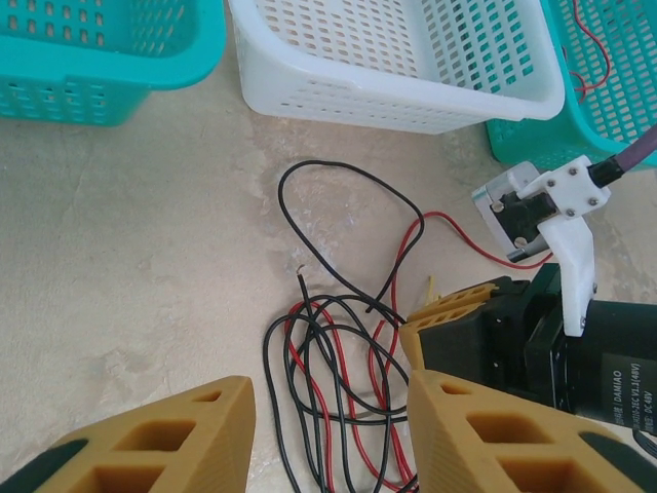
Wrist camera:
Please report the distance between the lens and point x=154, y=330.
The depth is 232 millimetres.
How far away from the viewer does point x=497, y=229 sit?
It's 185 millimetres away.
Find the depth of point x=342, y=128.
Somewhere near 336 millimetres.
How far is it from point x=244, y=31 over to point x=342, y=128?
Around 157 millimetres, point to point.
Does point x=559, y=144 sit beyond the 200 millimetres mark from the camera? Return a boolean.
true
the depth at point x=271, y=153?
Point x=271, y=153 sits about 298 millimetres away.
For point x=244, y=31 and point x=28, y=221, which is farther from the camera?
Probably point x=28, y=221.
